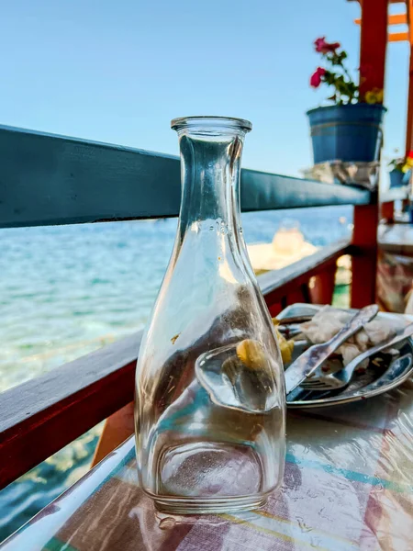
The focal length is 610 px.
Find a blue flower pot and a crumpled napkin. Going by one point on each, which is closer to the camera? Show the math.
Blue flower pot: at (347, 132), depth ≈ 156.2 cm
Crumpled napkin: at (357, 341), depth ≈ 62.7 cm
Depths: 62.7 < 156.2
Closer to the camera: crumpled napkin
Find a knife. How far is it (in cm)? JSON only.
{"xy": [325, 349], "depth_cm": 58.2}
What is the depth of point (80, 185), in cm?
48.9
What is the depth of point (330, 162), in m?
1.615
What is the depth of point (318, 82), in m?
1.608
